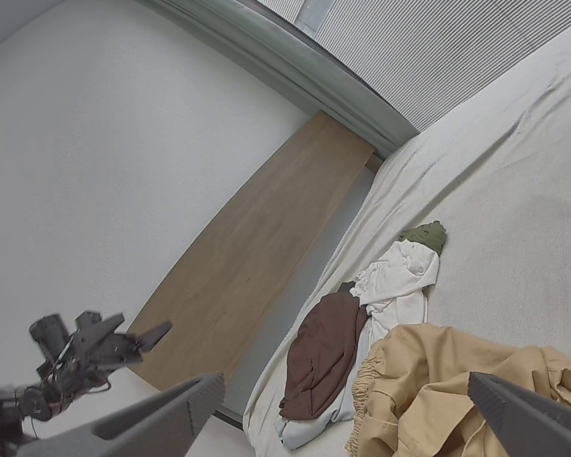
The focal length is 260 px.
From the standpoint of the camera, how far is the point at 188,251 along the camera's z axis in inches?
39.25

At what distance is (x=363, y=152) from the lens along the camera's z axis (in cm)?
137.3

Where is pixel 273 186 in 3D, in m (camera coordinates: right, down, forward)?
(-0.053, -0.182, 1.172)

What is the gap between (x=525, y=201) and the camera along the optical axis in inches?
12.26

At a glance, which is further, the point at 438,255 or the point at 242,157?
the point at 242,157

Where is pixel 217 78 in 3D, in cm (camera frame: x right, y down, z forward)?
(-40.3, -82.3, 137.2)

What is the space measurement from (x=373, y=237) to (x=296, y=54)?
3.268ft

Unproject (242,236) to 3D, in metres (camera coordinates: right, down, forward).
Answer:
(-0.172, 0.030, 1.063)

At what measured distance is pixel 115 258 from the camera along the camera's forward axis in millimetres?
947

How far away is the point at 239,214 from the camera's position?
109.2 cm

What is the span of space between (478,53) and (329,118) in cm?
82.2

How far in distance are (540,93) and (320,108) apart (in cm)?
110.3

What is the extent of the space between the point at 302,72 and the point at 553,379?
57.34 inches

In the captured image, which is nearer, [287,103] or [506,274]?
[506,274]

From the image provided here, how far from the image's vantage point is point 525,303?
0.740 feet

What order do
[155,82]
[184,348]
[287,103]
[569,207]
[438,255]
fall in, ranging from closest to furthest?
[569,207], [438,255], [184,348], [155,82], [287,103]

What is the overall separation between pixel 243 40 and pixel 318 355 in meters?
1.50

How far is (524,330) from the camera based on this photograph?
20.7 cm

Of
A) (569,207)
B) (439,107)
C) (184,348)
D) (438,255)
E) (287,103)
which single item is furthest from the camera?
(287,103)

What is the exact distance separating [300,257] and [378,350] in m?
0.76

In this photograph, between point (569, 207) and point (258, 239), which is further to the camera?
point (258, 239)

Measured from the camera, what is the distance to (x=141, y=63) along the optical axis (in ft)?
4.14

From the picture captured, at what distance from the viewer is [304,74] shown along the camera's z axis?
1247 millimetres
